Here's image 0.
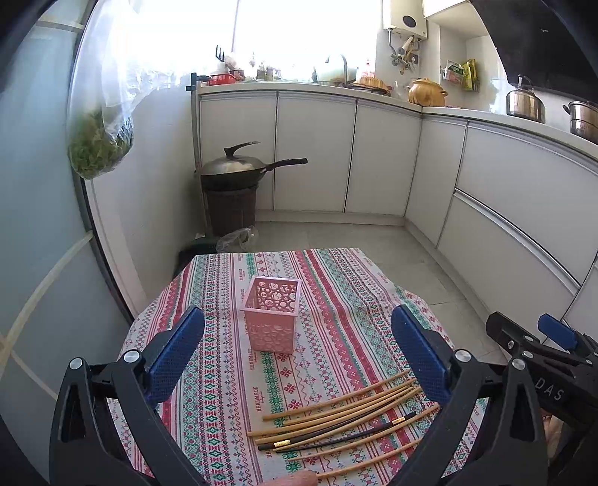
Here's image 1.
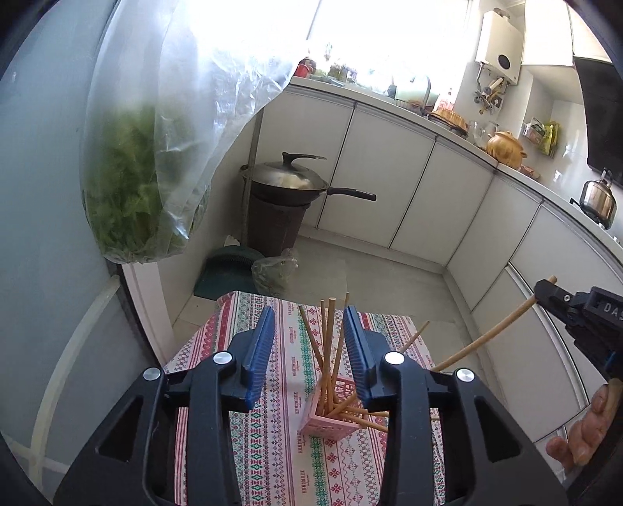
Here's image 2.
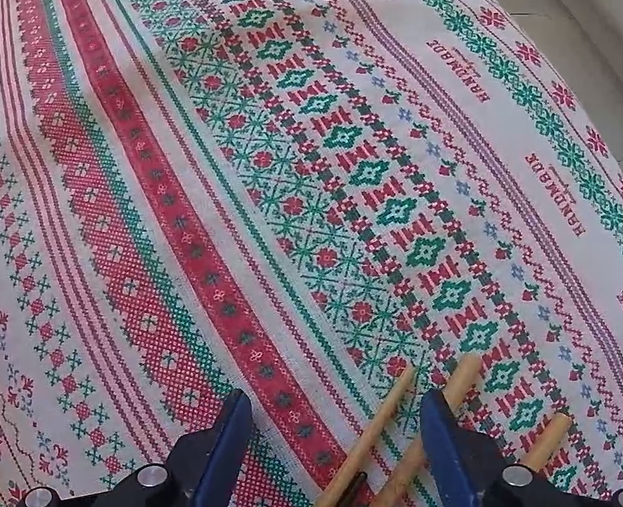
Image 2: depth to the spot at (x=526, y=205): 147 millimetres
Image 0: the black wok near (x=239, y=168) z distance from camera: 868 millimetres
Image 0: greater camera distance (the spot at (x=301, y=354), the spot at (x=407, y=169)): The spot at (x=407, y=169)
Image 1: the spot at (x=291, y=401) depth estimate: 348 millimetres
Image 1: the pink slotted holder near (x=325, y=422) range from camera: 253 millimetres
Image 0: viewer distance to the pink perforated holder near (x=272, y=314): 292 millimetres
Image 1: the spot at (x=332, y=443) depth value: 298 millimetres
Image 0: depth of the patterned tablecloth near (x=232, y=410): 246 millimetres
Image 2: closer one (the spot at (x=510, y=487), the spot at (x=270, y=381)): The spot at (x=510, y=487)
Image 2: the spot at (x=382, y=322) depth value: 134 millimetres
